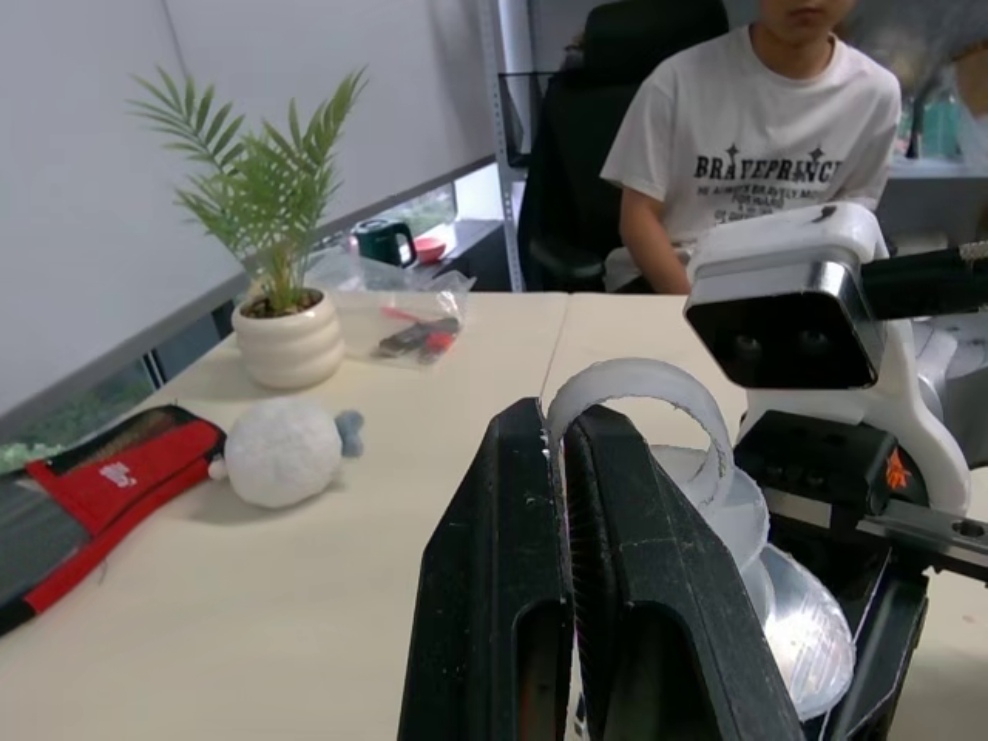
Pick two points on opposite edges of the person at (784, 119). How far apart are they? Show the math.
Actual size ≈ 49.2 cm
Edges: (622, 192), (890, 72)
Size in pixels = √((890 - 622)² + (192 - 72)²) = 294 px
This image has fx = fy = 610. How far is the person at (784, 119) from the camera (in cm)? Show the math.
Depth = focal length × actual size / size in pixels = 610 × 49.2 / 294 = 102.1 cm
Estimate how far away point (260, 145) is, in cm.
50.2
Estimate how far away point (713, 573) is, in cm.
6.4
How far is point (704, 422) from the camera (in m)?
0.098
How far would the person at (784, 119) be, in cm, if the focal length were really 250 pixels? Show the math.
Depth = focal length × actual size / size in pixels = 250 × 49.2 / 294 = 41.8 cm
